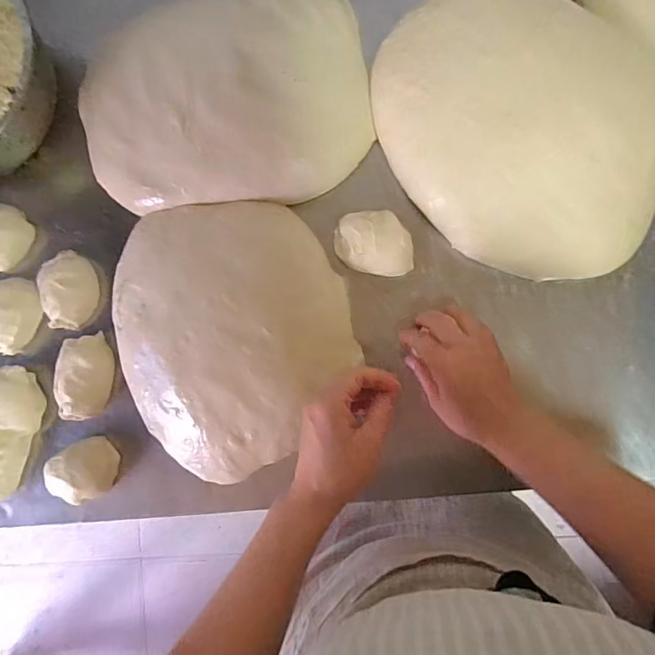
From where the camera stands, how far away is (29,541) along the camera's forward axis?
4.622 ft

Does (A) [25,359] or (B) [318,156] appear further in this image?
(A) [25,359]

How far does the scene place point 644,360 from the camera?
48.1 centimetres

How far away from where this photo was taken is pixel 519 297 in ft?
1.625

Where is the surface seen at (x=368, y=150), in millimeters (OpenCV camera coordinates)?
(45, -193, 512)

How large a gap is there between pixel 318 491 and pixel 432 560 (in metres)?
0.136

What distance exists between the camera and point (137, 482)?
0.523 m

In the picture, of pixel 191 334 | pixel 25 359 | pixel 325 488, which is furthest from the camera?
pixel 25 359

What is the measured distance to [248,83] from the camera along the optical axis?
1.557ft

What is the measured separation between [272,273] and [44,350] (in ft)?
1.001

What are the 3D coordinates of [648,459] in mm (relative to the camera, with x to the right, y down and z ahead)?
(317, 130, 472)

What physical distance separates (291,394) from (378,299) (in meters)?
0.142

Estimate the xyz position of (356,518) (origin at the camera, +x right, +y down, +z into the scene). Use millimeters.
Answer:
(40, 262, 652)

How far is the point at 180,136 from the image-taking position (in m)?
0.486

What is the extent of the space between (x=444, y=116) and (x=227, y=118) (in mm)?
218

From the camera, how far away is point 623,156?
1.486 ft

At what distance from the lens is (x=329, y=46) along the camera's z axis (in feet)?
1.598

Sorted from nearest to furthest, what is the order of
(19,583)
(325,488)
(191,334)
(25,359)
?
(325,488)
(191,334)
(25,359)
(19,583)

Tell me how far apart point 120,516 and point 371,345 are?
1.082ft

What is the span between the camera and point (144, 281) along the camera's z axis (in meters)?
0.490

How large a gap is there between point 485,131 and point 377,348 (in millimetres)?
241

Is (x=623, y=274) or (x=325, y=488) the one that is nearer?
(x=325, y=488)
